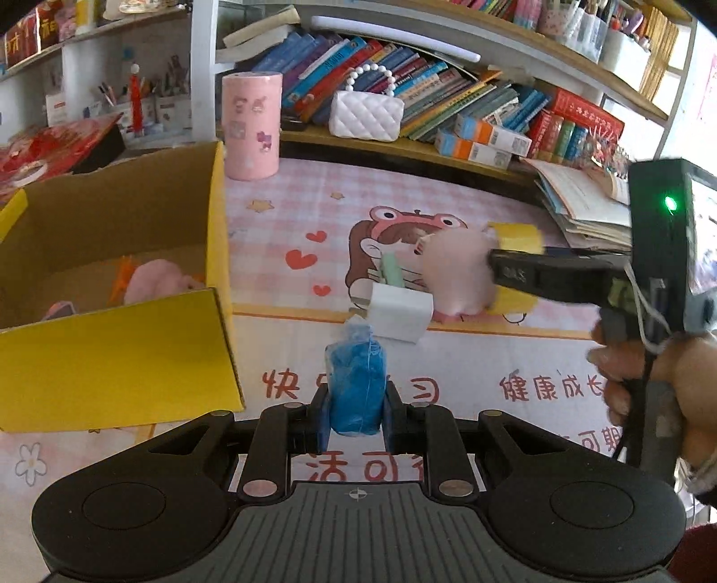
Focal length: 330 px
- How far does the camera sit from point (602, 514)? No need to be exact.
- 4 cm.
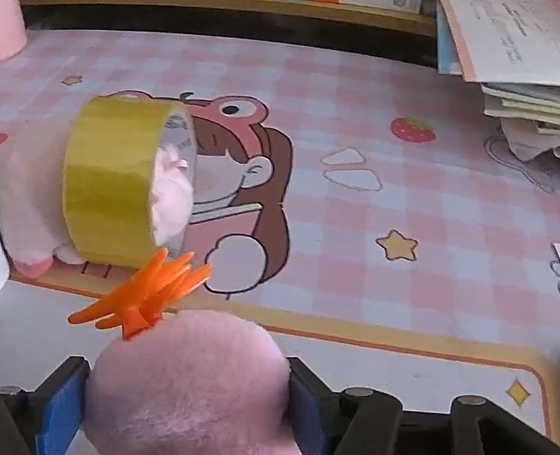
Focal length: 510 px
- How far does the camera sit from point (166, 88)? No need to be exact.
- 43 cm.
